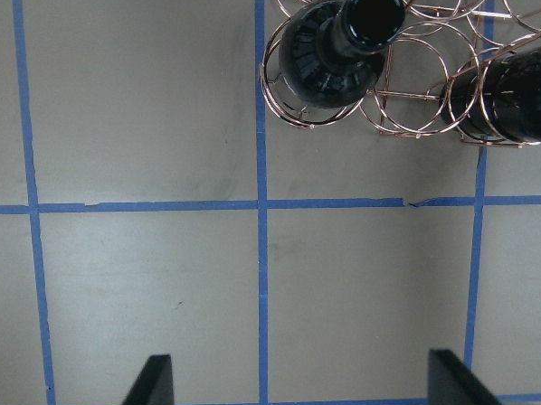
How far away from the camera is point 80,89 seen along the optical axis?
16.79 inches

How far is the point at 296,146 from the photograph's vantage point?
442 millimetres

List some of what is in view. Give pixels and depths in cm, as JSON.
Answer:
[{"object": "basket", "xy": [408, 106], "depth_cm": 43.9}]

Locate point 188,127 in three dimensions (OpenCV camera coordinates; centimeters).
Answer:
(-8.5, -7.8, 43.6)

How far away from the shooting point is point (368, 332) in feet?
1.56

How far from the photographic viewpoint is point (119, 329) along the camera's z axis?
467 mm

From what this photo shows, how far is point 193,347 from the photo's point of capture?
472 mm

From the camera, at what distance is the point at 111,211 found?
0.45 meters

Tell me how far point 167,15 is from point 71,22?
3.82 inches

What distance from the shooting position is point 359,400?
48.7 centimetres

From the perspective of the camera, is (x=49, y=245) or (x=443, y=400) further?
(x=49, y=245)

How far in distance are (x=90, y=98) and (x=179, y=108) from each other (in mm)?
92

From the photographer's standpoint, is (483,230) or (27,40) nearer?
(27,40)

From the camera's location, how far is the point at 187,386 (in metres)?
0.48

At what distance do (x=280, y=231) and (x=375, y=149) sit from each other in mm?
134

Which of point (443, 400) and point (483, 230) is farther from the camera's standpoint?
point (483, 230)

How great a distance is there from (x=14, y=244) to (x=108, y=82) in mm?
202

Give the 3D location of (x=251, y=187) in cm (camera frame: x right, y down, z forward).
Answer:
(-2.0, -1.6, 44.7)
